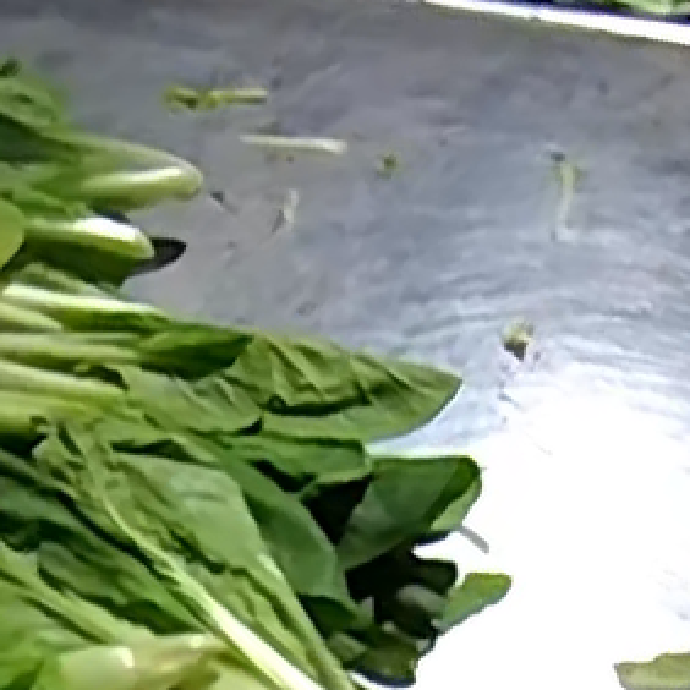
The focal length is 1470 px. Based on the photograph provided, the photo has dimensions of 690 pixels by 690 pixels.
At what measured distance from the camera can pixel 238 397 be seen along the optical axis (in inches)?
20.95

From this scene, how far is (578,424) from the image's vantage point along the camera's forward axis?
572 millimetres

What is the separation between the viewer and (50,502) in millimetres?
463

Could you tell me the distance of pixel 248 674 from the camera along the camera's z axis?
0.44 metres

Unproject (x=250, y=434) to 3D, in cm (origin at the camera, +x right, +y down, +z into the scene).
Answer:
(-3.3, 3.1, 52.4)

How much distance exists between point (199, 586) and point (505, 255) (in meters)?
0.25

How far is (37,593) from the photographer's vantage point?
45.5 centimetres

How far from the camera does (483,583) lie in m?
0.52

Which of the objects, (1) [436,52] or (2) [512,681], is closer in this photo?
(2) [512,681]

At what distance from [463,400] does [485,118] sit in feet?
0.60

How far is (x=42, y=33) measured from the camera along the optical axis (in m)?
0.75

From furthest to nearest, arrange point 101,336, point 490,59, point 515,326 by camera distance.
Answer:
point 490,59, point 515,326, point 101,336

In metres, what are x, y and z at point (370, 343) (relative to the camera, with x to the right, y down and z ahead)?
(0.011, -0.001, 0.611)

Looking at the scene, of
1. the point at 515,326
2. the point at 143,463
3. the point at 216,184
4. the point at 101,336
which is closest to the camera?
the point at 143,463

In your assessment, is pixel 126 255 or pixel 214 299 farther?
pixel 214 299

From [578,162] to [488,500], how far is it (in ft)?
0.67

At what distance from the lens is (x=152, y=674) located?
42.6 centimetres

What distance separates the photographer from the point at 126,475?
1.526 feet

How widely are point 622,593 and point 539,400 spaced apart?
3.54 inches

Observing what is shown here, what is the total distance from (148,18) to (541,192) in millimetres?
232

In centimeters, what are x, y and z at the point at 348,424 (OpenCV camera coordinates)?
(0.1, 2.8, 52.6)

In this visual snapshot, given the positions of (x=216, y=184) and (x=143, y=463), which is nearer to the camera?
(x=143, y=463)

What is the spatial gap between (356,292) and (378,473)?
0.14 m
